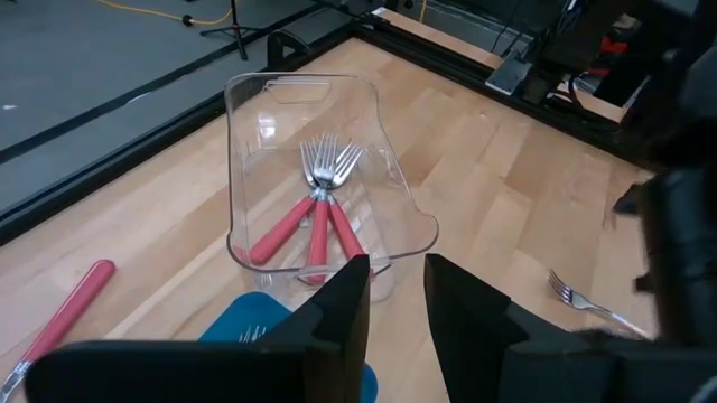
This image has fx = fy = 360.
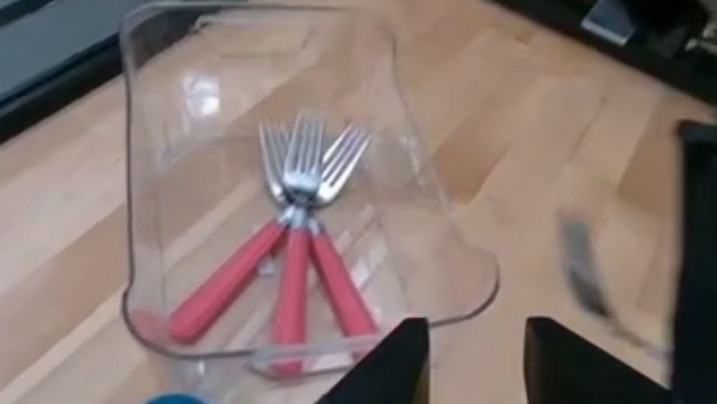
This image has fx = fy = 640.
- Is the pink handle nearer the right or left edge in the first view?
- Left.
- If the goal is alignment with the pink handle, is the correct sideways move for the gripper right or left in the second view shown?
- Left.
